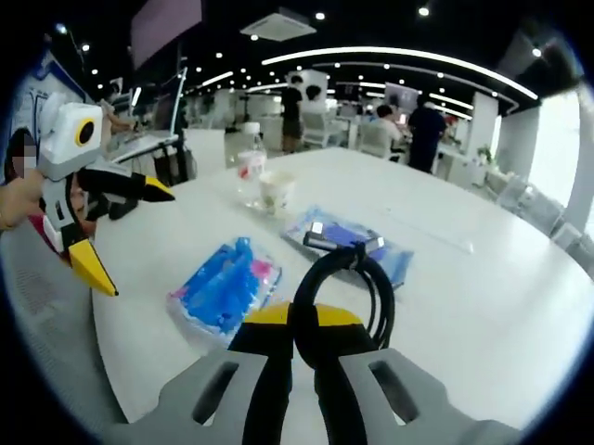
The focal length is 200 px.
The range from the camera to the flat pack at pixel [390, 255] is 0.29 m.
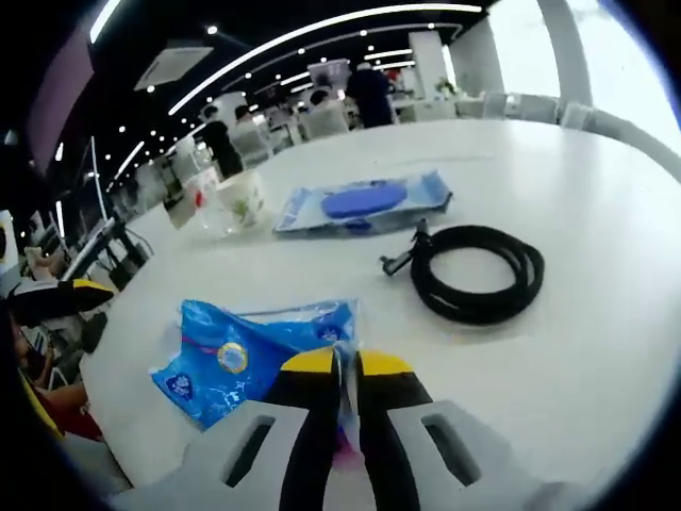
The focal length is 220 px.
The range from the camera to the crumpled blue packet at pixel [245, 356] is 0.11 m.
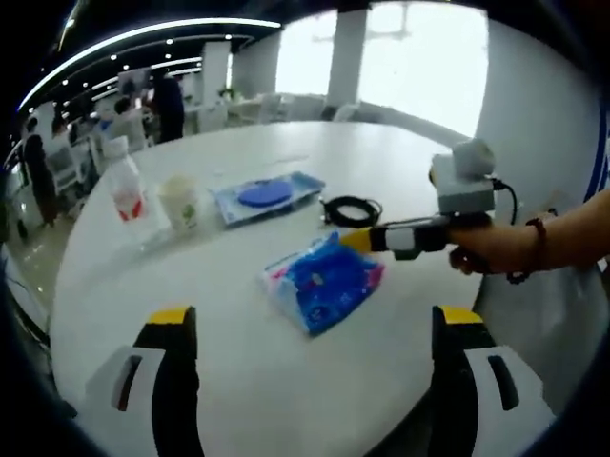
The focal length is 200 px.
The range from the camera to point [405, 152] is 0.87 m.
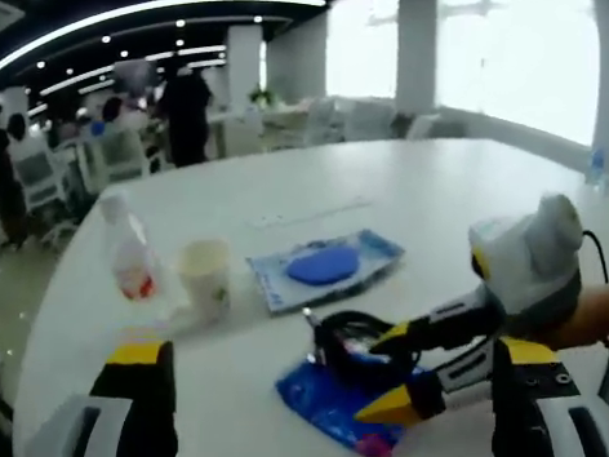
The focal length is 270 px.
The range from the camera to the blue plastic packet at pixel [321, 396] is 0.20 m.
